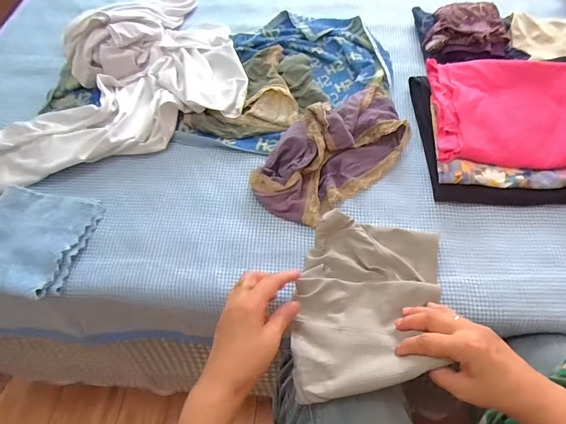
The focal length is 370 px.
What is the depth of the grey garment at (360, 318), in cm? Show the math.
Endpoints: (337, 208), (337, 398)
Physical size: about 22.3 cm
Size in pixels = 398 - 208 = 190 px
Depth = focal length * physical size / size in pixels = 370 * 22.3 / 190 = 43.4 cm
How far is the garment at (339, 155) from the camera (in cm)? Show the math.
Endpoints: (260, 204), (394, 107)
Physical size: about 24.7 cm
Size in pixels = sqrt((394 - 260)^2 + (204 - 107)^2) = 165 px
Depth = focal length * physical size / size in pixels = 370 * 24.7 / 165 = 55.4 cm
